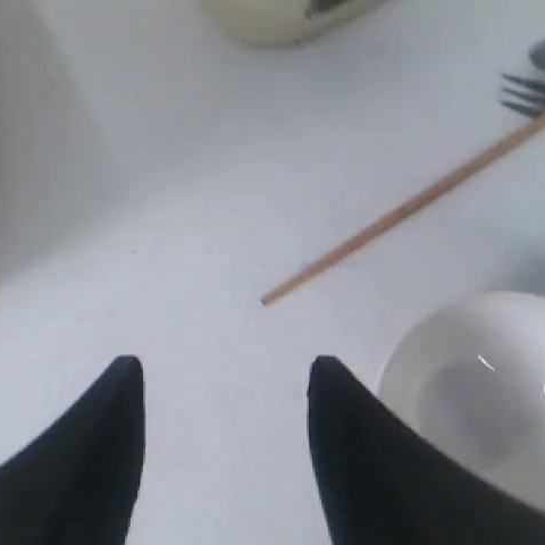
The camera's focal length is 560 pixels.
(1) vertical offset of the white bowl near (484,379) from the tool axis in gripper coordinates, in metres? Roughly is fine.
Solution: In the tool frame, the vertical correction needed to align with the white bowl near (484,379) is 0.09 m down.
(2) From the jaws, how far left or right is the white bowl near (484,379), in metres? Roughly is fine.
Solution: Looks like 0.13 m to the right.
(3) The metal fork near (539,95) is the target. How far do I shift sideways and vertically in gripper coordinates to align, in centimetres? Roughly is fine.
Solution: Move 18 cm to the right and 4 cm up.
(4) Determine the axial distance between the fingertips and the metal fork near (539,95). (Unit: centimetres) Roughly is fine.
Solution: Approx. 23 cm.
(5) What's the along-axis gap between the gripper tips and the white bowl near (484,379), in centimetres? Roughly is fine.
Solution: About 14 cm along the axis.
